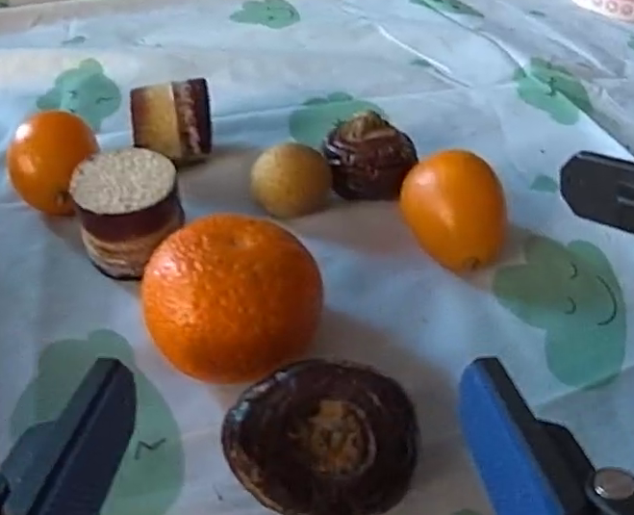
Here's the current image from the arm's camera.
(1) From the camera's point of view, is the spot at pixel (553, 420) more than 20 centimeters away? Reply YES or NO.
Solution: NO
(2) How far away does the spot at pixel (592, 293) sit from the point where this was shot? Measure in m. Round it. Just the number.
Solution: 0.18
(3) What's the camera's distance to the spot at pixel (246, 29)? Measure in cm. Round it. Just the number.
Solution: 33
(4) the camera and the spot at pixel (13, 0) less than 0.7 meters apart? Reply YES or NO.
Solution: YES
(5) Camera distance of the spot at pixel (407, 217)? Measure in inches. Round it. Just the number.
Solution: 7
